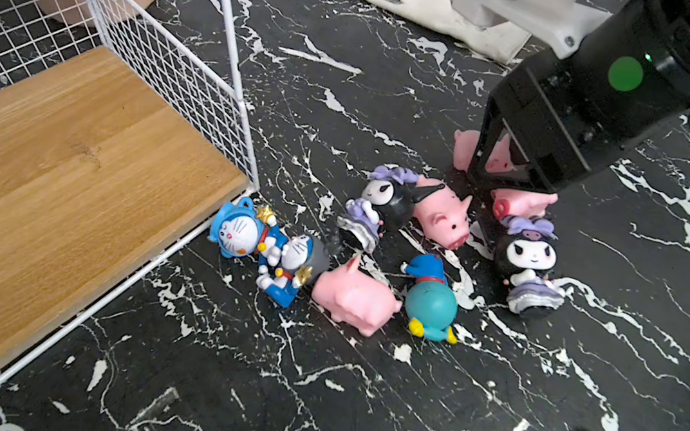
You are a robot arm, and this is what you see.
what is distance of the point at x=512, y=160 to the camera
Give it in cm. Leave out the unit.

28.3

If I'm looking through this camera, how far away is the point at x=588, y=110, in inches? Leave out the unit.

8.4

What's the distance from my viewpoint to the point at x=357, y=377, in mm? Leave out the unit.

243

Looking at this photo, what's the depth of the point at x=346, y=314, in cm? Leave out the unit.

24.4

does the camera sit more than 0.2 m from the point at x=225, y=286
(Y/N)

Y

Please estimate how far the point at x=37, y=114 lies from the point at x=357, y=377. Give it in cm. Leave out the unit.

28.4

